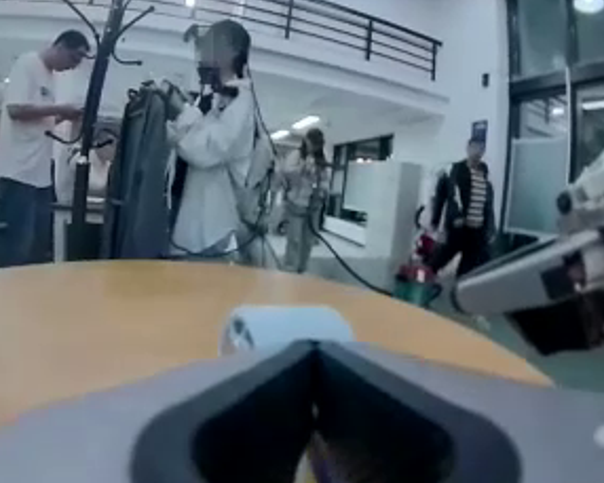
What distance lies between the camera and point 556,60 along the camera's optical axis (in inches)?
112.40

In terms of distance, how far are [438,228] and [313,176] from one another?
218.9cm

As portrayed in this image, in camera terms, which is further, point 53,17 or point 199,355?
point 53,17

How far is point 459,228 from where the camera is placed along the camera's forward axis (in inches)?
142.92

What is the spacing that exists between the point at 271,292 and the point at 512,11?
5.127 metres

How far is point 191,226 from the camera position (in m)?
1.104

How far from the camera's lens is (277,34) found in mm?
3483

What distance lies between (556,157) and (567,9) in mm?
1834

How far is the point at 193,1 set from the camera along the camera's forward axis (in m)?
3.103

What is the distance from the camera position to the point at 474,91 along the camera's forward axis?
3.768 metres

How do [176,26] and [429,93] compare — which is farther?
[429,93]

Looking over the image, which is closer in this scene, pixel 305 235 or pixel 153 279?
pixel 153 279

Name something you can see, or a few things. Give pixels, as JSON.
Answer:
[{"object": "fan", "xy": [284, 325]}]

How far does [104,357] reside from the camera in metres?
0.353

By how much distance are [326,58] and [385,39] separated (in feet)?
4.357

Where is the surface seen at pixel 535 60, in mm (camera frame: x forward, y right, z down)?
(3142, 3061, -2230)

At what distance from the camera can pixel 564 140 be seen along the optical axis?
9.580ft

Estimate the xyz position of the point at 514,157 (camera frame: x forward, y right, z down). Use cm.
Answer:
(361.9, 279.0, -102.2)
